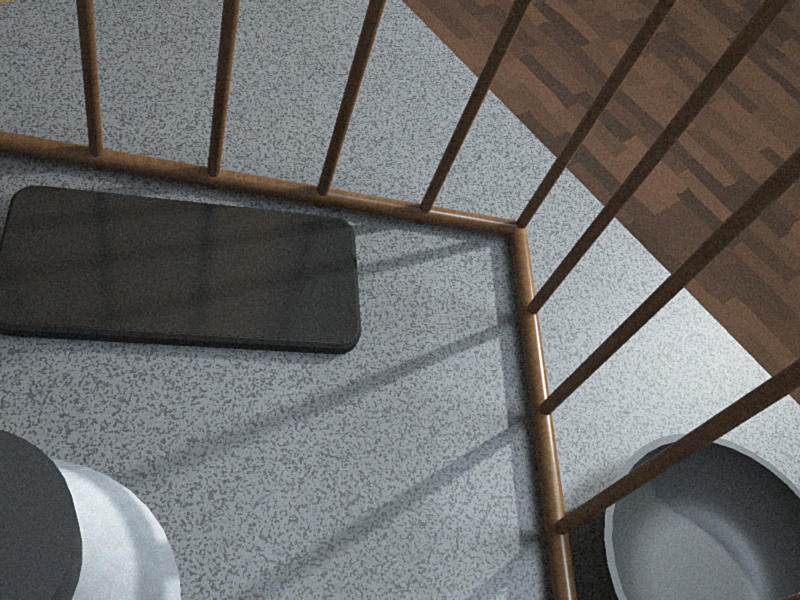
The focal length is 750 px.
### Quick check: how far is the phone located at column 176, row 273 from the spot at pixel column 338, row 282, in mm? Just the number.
66

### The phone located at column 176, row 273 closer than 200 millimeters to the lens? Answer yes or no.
no

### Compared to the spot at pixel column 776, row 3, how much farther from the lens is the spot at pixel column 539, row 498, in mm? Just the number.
95

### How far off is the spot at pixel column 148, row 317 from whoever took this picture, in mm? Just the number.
287

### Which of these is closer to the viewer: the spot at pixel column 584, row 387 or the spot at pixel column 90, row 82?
spot at pixel column 90, row 82

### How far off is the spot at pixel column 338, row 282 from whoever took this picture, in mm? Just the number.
320

